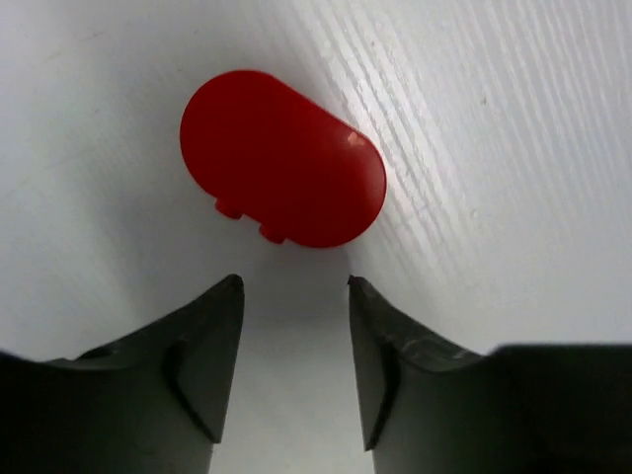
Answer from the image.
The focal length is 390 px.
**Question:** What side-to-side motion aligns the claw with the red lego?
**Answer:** 0.4 centimetres left

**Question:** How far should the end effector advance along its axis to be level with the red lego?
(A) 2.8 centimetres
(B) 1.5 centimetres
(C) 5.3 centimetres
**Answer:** B

